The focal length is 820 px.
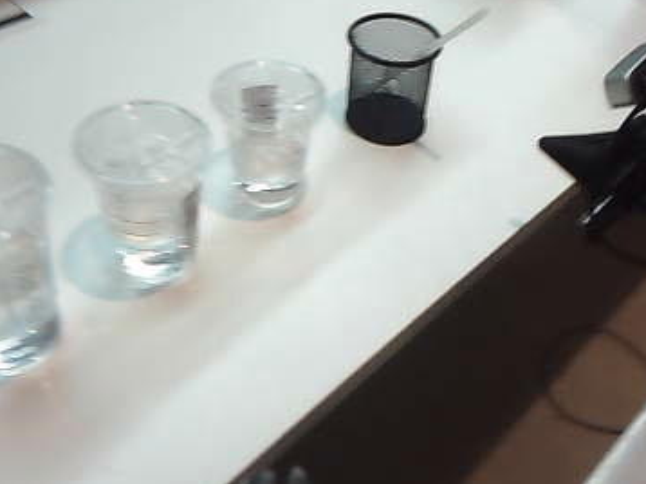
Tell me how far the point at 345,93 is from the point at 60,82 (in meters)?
0.291

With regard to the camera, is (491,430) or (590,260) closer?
(491,430)

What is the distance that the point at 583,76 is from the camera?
36.04 inches

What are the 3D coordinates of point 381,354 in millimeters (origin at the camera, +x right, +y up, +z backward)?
(46, -87, -640)

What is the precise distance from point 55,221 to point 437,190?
1.116ft

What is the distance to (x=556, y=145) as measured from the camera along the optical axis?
648 mm

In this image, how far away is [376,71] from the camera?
748mm

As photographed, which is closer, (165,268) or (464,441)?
(165,268)

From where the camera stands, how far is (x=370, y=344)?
63.8 cm

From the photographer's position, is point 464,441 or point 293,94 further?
point 464,441

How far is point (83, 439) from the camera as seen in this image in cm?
57.1

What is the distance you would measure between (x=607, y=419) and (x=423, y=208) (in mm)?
1091

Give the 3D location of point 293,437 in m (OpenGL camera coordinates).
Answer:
(-0.020, -0.137, -0.590)

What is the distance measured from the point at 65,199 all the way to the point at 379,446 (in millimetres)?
1007

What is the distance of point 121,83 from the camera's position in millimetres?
842

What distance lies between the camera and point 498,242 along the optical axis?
0.722 meters

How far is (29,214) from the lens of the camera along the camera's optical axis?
516mm

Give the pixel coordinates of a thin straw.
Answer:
[459, 26]
